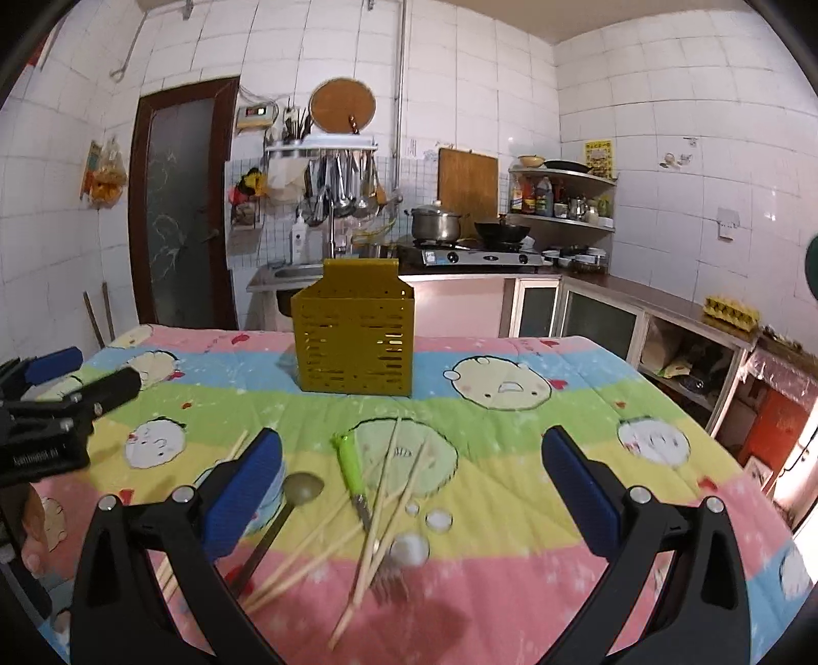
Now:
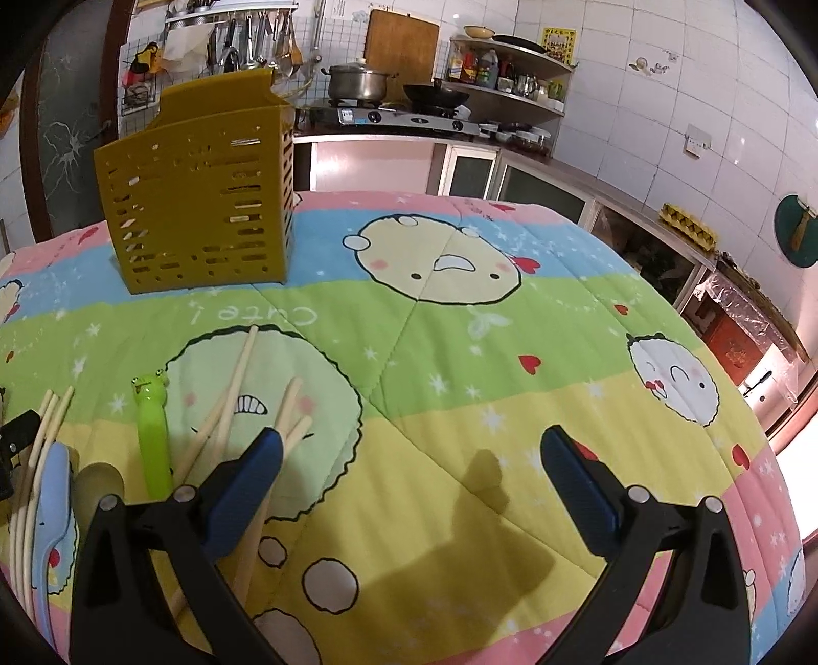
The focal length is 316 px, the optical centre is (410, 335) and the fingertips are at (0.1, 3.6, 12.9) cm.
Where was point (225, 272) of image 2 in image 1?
[374, 387]
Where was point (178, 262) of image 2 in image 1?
[343, 377]
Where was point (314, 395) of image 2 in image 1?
[435, 449]
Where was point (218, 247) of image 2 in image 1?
[372, 372]
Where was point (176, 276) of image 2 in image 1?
[340, 386]
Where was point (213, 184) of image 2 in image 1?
[373, 337]
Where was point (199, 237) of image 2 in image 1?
[360, 365]
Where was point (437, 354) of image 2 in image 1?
[497, 433]
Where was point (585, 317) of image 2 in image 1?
[590, 412]
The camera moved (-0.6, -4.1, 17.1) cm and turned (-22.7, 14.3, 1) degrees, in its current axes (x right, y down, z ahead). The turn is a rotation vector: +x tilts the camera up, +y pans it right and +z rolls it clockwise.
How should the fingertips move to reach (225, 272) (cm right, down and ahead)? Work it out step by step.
Match in image 1: (374, 387)
Lens distortion: too large to triangulate
Estimated depth ≈ 20.5 cm
Right of the camera ≈ -13.9 cm
Down from the camera ≈ -4.8 cm
From the fingertips = (right, down, depth) − fingertips = (-13.9, -4.8, 20.5) − (0.1, 3.6, 12.9) = (-14.0, -8.4, 7.6) cm
Between the fingers? no
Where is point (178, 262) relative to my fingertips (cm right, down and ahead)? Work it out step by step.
Match in image 1: (343, 377)
Lens distortion: too large to triangulate
Estimated depth ≈ 18.7 cm
Right of the camera ≈ -17.6 cm
Down from the camera ≈ -5.5 cm
From the fingertips = (right, down, depth) − fingertips = (-17.6, -5.5, 18.7) − (0.1, 3.6, 12.9) = (-17.7, -9.1, 5.8) cm
Between the fingers? no
